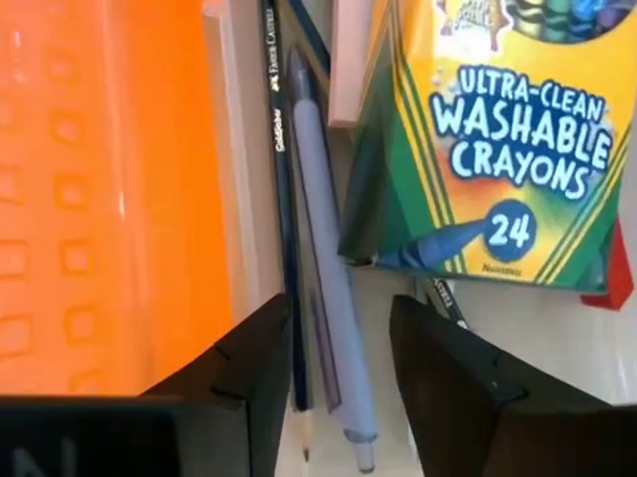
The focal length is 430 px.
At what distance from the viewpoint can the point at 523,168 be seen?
9.8 centimetres

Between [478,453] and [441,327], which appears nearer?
[478,453]

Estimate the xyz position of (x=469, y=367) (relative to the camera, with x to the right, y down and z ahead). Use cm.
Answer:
(2.4, 2.0, 6.8)

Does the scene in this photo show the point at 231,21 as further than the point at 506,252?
Yes

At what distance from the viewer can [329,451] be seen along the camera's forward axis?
14.2 centimetres

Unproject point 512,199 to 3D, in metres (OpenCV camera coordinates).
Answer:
(0.044, -0.009, 0.098)

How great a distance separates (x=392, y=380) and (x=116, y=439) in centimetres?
12.7

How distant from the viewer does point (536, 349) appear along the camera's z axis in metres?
0.158

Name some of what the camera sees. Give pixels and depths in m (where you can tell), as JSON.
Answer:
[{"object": "grey-lilac pen", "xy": [327, 251]}, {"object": "dark pencil", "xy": [284, 200]}, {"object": "yellow-green crayon box", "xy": [498, 131], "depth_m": 0.097}, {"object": "small red block", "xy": [616, 272]}]

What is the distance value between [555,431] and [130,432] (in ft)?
0.142

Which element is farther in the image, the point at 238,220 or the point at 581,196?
the point at 238,220

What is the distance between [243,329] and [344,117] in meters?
0.070

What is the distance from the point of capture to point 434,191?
9.7cm

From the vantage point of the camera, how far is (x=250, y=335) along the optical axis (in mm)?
80

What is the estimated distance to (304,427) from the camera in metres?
0.138

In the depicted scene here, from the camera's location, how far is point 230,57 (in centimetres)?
14.5

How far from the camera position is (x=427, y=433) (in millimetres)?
83

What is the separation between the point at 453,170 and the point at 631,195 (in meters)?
0.116
